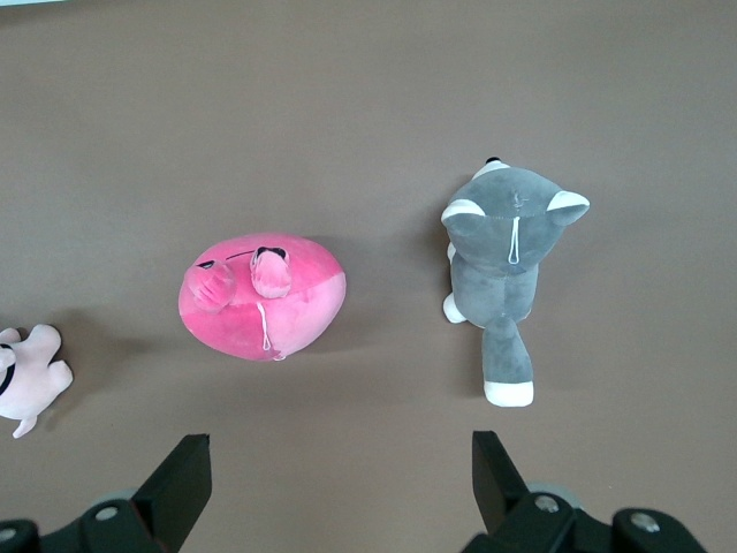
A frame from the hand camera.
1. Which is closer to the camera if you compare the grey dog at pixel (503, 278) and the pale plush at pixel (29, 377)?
the grey dog
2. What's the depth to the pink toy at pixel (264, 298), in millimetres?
roughly 439mm
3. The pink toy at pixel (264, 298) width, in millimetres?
roughly 182mm
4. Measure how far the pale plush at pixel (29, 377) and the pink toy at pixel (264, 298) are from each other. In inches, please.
roughly 14.2in
